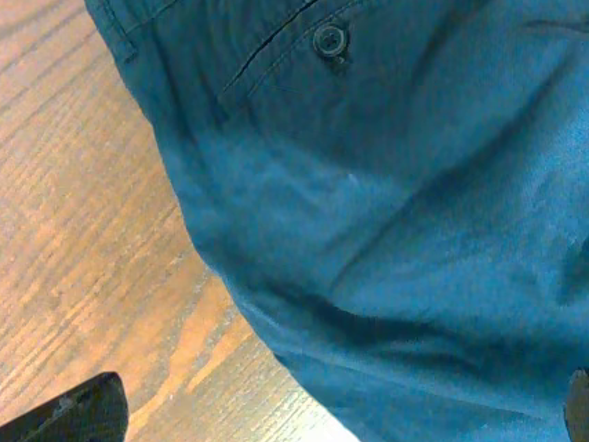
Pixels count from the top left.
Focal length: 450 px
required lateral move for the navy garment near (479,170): right
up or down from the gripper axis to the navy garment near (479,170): up
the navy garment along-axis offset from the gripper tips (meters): 0.106
